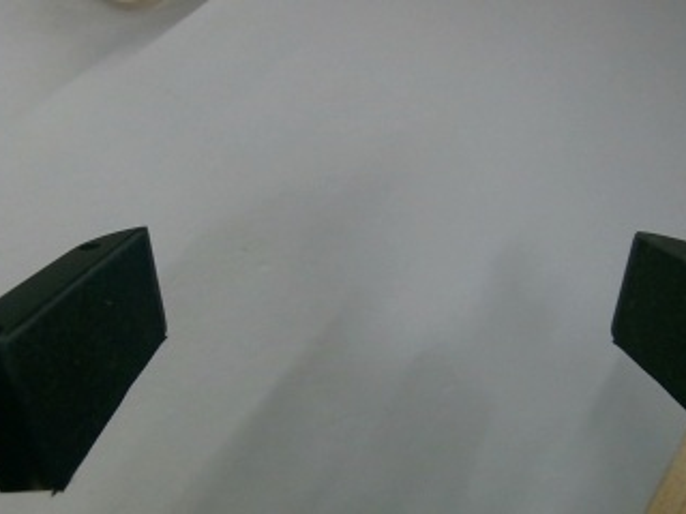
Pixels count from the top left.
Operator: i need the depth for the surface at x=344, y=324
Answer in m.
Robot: 0.141
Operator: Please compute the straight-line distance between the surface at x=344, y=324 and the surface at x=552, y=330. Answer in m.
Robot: 0.060
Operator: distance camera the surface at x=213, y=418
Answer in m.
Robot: 0.133
